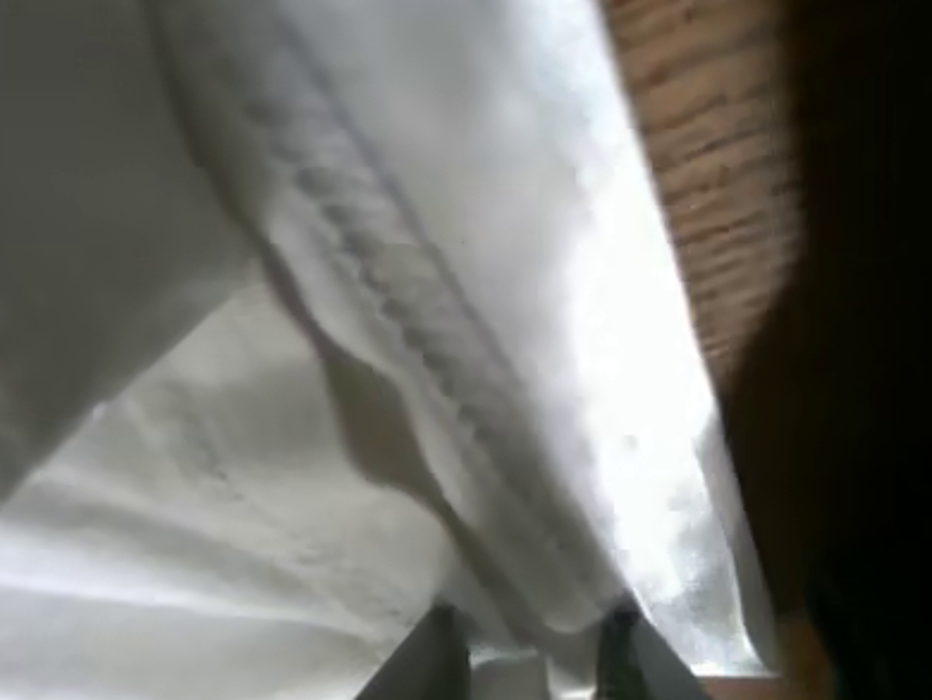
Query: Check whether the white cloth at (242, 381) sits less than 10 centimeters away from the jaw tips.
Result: Yes.
